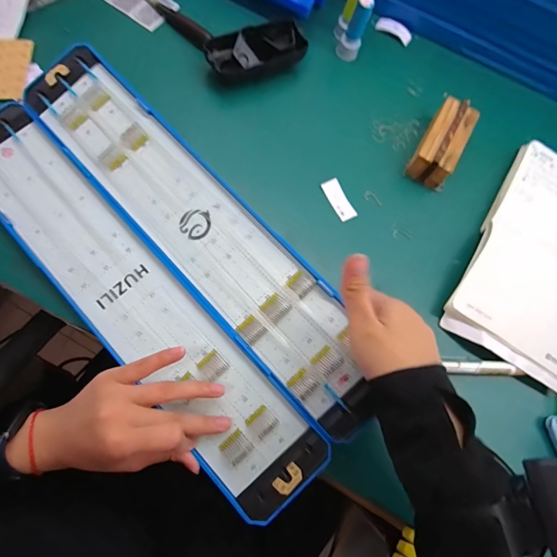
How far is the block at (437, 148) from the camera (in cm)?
39.9
